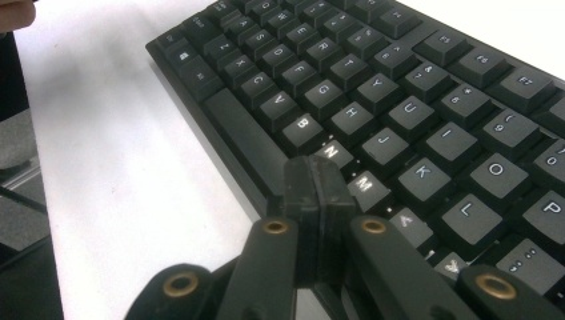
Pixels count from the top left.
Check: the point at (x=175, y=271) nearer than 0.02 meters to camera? No.
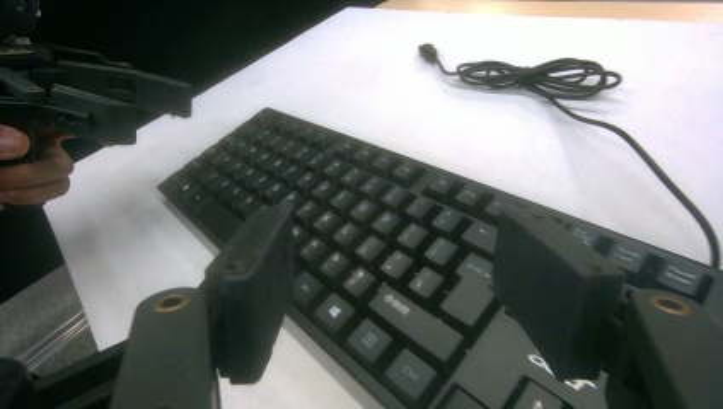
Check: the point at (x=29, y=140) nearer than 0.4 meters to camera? Yes.
